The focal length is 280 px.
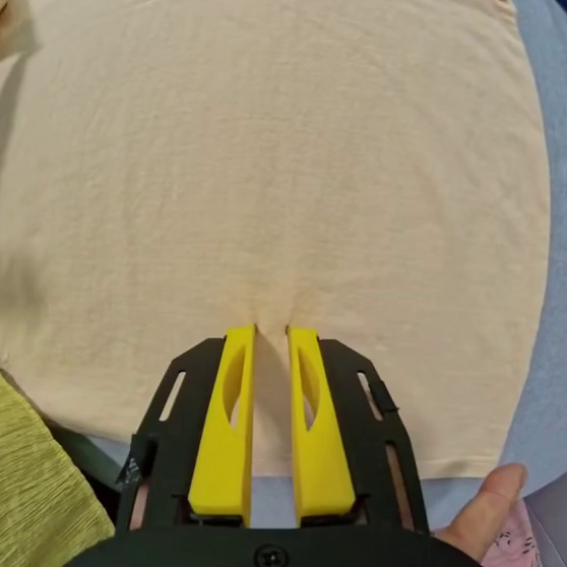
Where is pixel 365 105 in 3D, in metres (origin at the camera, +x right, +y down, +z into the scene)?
(0.050, -0.114, 0.159)

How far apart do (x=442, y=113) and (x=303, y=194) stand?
110 mm

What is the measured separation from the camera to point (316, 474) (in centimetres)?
5.8

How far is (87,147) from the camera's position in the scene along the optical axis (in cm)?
17.3

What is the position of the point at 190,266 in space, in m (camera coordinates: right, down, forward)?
(-0.060, -0.012, 0.178)

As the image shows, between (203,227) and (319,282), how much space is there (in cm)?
8.0

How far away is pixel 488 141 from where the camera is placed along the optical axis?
0.505 feet

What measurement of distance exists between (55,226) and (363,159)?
8.94 inches

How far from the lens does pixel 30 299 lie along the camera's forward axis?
191mm

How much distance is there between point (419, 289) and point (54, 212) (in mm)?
273

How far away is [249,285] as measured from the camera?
0.582 ft

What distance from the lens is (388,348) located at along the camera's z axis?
0.576ft

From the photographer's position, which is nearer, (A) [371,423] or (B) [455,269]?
(A) [371,423]

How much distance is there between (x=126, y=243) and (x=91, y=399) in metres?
0.137

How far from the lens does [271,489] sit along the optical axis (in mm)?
196

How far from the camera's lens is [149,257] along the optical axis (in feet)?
0.588

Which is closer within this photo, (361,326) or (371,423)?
(371,423)

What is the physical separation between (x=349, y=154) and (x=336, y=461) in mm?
163

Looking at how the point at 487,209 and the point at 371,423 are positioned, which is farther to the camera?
the point at 487,209

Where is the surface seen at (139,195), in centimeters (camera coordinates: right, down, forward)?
(-9.5, -6.2, 17.5)

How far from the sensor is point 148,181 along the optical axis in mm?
173
